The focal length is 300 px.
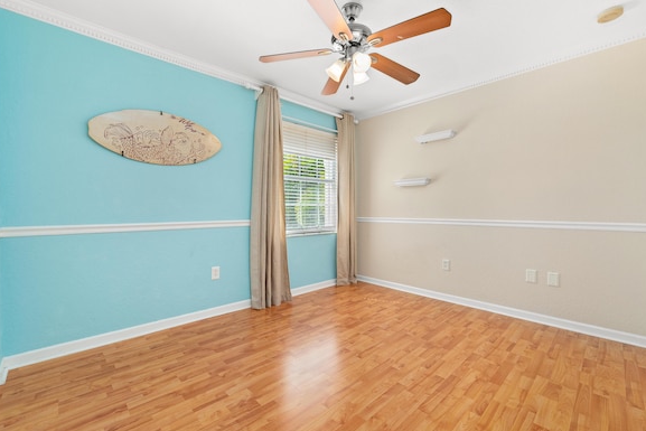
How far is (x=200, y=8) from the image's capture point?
2136 millimetres

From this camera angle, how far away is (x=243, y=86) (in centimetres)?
326

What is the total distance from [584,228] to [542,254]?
404 millimetres

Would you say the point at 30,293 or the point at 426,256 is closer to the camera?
the point at 30,293

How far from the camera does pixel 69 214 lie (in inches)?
88.6

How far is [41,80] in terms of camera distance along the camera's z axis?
6.97ft

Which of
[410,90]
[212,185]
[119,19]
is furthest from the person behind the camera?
[410,90]

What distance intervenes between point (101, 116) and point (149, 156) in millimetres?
432

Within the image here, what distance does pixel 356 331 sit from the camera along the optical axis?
2.70 meters

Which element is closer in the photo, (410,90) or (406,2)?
(406,2)

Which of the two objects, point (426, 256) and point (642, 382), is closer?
point (642, 382)

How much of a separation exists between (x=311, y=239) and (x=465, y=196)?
193 centimetres

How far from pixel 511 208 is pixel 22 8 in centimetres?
434

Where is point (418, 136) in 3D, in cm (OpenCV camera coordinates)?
(120, -100, 384)

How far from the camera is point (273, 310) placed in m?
3.25

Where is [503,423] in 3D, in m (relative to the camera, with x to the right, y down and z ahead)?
(0.92, 1.06, 1.58)

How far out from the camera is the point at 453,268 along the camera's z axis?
3556 mm

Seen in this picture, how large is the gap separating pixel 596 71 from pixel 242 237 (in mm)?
3619

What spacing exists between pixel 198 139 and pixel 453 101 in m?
2.84

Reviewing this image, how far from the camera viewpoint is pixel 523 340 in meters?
2.55

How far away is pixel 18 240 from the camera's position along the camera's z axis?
2.06 m

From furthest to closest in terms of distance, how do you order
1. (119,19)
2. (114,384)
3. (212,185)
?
(212,185) > (119,19) > (114,384)

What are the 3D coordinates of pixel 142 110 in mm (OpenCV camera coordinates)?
(-1541, -899, 2561)
